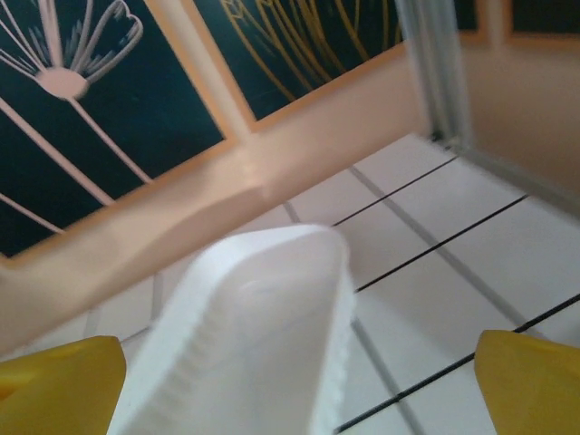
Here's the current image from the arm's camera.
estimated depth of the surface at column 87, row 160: 40.8 centimeters
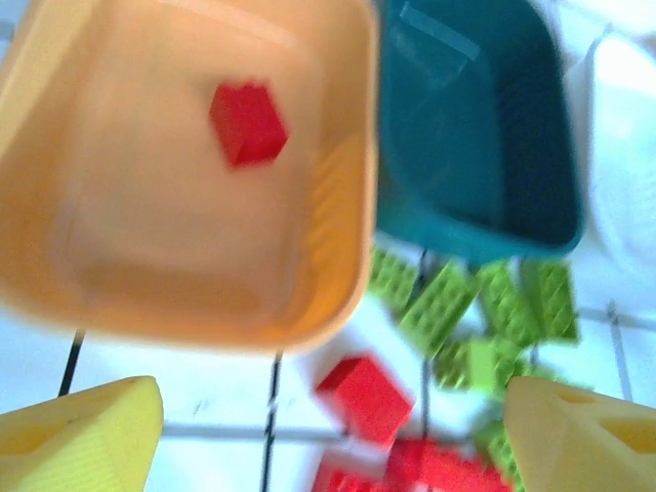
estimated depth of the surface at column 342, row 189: 22.9 centimeters
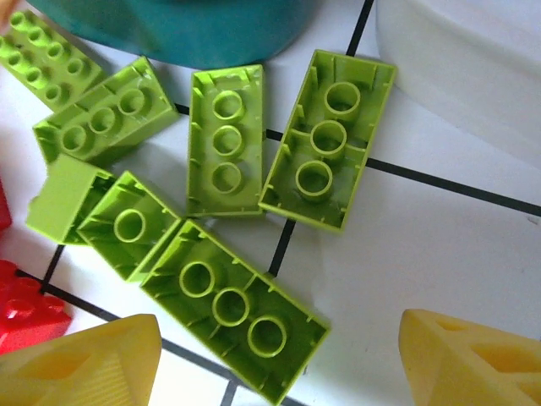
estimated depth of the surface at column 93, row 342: 7.2 centimeters
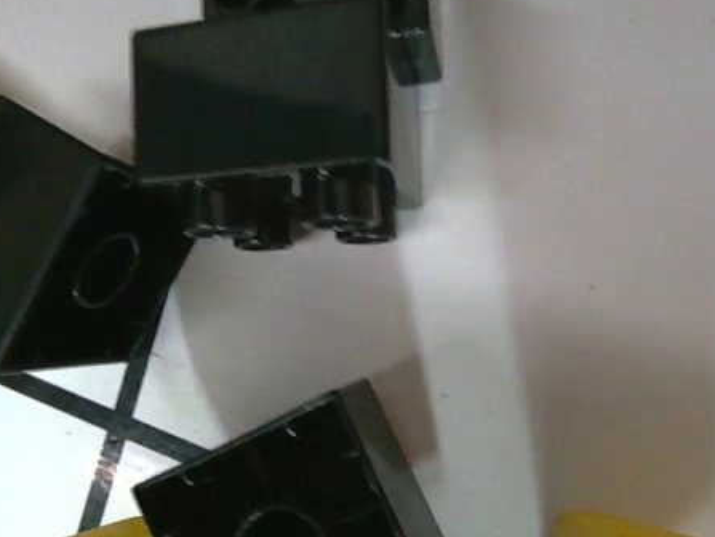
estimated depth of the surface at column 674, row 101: 9.3 centimeters
